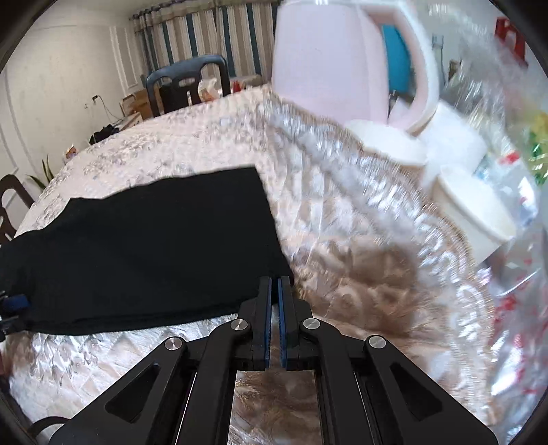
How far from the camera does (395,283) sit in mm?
107

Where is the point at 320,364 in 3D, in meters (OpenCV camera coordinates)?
(0.016, 0.045, 0.058)

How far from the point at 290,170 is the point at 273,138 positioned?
0.05m

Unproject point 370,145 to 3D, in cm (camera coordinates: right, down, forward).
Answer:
(6.3, -5.3, 11.7)

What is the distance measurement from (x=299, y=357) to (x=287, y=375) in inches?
2.09

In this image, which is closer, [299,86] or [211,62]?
[299,86]

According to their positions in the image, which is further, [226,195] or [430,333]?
[226,195]

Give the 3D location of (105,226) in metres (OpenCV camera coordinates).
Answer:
(-0.195, -0.003, 0.191)

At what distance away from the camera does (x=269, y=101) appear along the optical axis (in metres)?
0.19

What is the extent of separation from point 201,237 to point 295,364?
134 mm

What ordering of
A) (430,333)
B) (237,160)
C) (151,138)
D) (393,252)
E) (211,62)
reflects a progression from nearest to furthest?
(430,333) < (393,252) < (237,160) < (151,138) < (211,62)

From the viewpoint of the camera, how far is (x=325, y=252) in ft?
0.47

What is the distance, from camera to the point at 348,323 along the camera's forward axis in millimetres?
111

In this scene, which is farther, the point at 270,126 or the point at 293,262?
the point at 270,126

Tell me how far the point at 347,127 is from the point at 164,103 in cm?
374.4

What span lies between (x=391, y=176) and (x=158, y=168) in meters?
0.30

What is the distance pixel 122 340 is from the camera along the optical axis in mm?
115

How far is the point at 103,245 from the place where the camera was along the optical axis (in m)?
0.17

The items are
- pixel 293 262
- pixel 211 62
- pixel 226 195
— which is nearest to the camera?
pixel 293 262

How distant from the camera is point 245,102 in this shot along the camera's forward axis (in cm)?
37.5

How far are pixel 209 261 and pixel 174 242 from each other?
41 millimetres

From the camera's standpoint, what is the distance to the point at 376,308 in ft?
0.35

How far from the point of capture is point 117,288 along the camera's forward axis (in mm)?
138
